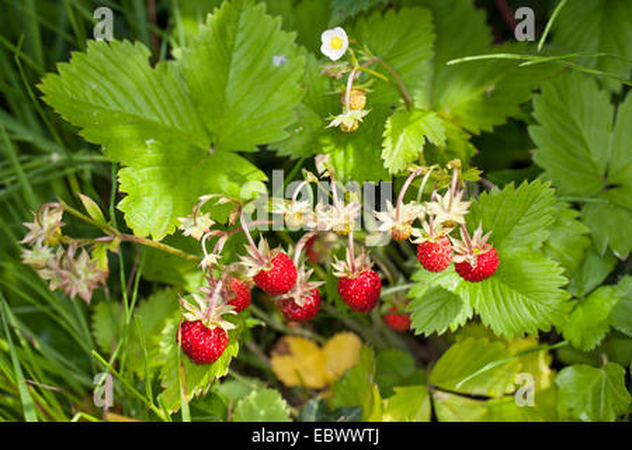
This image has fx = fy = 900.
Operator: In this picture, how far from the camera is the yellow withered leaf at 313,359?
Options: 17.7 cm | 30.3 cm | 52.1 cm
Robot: 30.3 cm
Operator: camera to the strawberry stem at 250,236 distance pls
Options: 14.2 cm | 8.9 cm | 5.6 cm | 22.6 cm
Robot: 22.6 cm
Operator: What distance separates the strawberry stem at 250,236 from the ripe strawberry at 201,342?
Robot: 2.9 cm
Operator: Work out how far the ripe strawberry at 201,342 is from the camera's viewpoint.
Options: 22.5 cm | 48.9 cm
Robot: 22.5 cm
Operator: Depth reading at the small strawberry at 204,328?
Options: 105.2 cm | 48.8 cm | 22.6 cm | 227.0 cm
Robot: 22.6 cm
